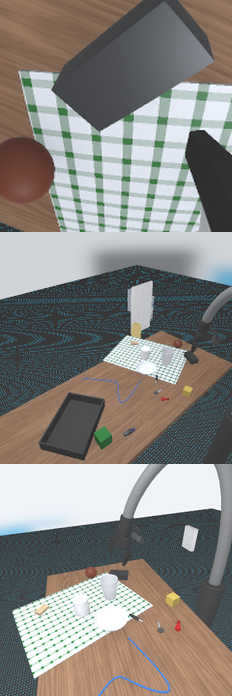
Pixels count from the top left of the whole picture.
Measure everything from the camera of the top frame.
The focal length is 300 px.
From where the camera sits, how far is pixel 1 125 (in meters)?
0.25

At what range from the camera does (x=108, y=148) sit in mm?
245

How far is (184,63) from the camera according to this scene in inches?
5.93

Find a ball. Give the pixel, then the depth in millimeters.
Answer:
[21,169], 212 millimeters

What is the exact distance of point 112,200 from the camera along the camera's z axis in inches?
11.78

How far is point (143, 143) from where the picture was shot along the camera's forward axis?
236 millimetres

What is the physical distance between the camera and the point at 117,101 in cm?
17.4

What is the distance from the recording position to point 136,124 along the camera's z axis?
223 mm

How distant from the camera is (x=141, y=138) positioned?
0.23 m

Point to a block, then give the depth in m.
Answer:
(134, 60), 0.154 m
